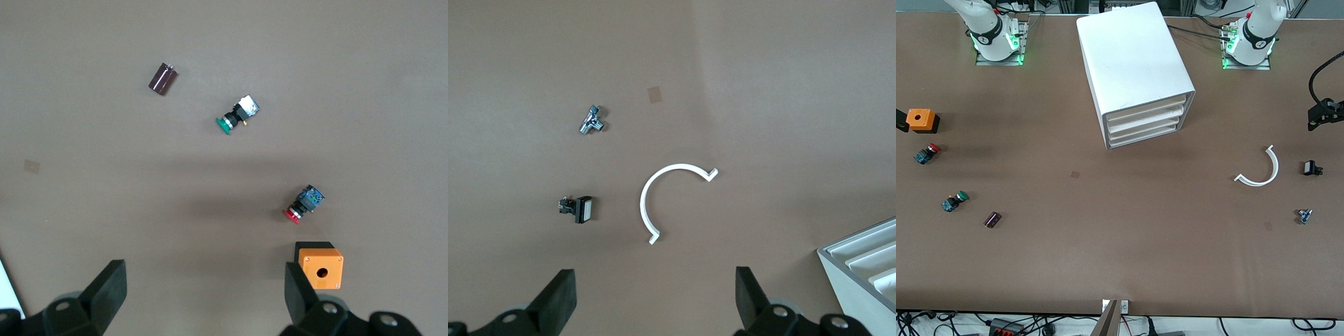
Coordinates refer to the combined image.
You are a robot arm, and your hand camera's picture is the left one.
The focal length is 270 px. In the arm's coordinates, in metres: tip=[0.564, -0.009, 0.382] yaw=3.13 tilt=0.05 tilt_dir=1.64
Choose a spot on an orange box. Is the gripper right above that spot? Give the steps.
Orange box: pixel (320, 264)
Where the gripper would land: (218, 168)
Error right in the image ≈ 0.196 m
Error up in the image ≈ -0.183 m
Image right, in the arm's axes = (cos(yaw), sin(yaw)) = (cos(3.13), sin(3.13)) = (-1.000, 0.012)
Image up, in the arm's axes = (-sin(yaw), cos(yaw)) = (-0.012, -1.000)
Move = error right × image right + error up × image up = 0.196 × (-1.000, 0.012) + (-0.183) × (-0.012, -1.000) = (-0.194, 0.185) m
New position = tip + move = (0.564, -0.009) + (-0.194, 0.185) = (0.370, 0.176) m
Length of the move = √((-0.194)² + 0.185²) = 0.268 m
Lined up (within 0.02 m)? 0.268 ≥ 0.02, so no
